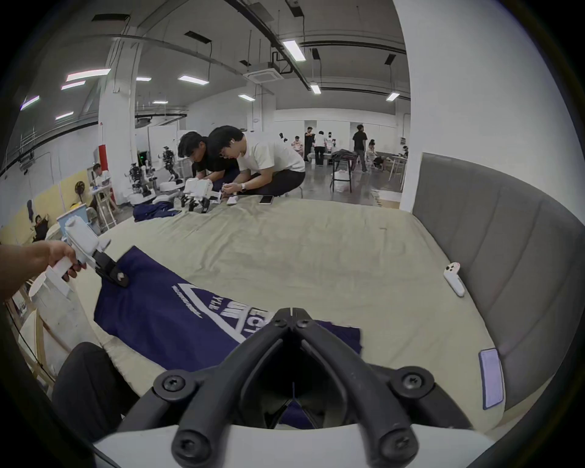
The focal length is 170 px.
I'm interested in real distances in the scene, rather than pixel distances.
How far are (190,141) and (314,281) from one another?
55.66 inches

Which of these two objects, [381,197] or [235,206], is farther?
[381,197]

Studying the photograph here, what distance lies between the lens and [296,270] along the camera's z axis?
50.3 cm

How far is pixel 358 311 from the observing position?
366mm

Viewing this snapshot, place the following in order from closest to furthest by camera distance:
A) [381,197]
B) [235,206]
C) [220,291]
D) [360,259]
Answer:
[220,291] → [360,259] → [235,206] → [381,197]

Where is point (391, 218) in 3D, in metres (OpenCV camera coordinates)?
(0.528, -0.084, 0.829)

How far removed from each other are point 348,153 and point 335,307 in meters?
3.001

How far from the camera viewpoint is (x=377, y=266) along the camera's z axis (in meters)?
0.507

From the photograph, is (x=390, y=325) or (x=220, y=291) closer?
(x=390, y=325)

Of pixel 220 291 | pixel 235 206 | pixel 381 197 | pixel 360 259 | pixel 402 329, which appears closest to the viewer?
pixel 402 329

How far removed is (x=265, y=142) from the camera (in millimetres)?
1078

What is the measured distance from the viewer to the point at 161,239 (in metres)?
0.654

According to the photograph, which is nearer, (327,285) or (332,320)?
(332,320)

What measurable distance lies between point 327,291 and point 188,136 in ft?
4.989

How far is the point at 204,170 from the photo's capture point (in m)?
1.473

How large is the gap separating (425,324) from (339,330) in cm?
22.3

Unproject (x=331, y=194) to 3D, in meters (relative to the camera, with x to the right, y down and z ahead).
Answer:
(0.702, -0.735, 3.053)

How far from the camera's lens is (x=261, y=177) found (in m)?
1.185

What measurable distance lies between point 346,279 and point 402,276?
7.45 inches

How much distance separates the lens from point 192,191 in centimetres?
103.5

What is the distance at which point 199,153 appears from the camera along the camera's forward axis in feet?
4.099

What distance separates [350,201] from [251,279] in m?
2.553

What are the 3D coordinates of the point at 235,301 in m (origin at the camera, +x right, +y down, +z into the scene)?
(-0.142, 0.165, 0.393)
